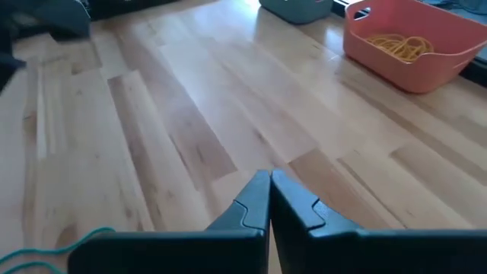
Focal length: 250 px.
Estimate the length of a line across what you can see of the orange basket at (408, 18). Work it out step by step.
Physical size ≈ 14.5 cm
Opposite edges: (345, 21), (465, 65)
Apparent size = √((465 - 345)² + (65 - 21)²) = 128 px
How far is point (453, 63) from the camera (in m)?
0.259
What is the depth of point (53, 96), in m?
0.325
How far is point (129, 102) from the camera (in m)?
0.311
